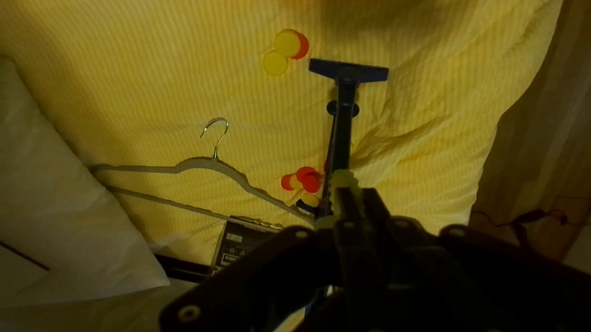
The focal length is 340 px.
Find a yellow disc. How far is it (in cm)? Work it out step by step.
Pixel: (274, 60)
Edge pixels: (264, 57), (285, 70)
Size in pixels = sqrt((285 - 264)^2 + (70 - 57)^2) = 25 px
True size: about 3.1 cm
Depth = focal length * true size / size in pixels = 340 * 3.1 / 25 = 42.2 cm
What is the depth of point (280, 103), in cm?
46.7
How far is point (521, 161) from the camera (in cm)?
152.5
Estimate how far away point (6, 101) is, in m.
0.435
